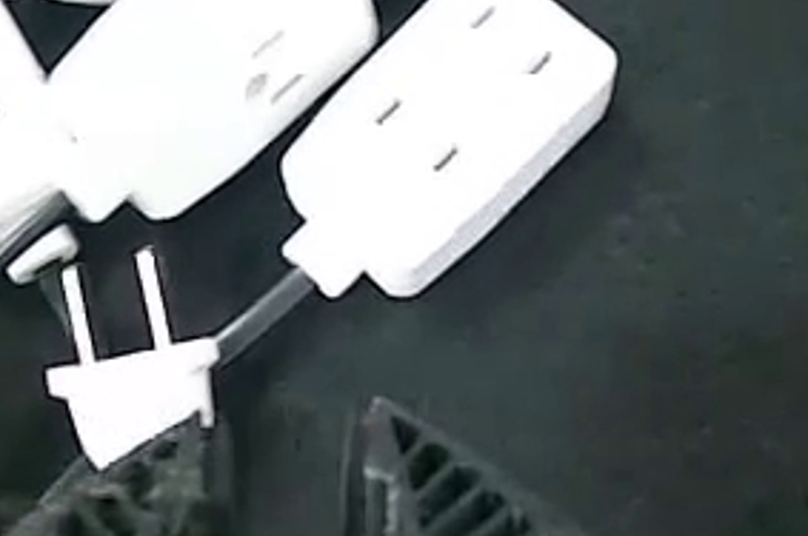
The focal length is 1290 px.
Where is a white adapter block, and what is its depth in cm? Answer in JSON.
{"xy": [489, 86], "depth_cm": 19.6}
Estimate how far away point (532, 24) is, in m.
0.198
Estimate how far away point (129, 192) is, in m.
0.197
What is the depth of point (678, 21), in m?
0.215
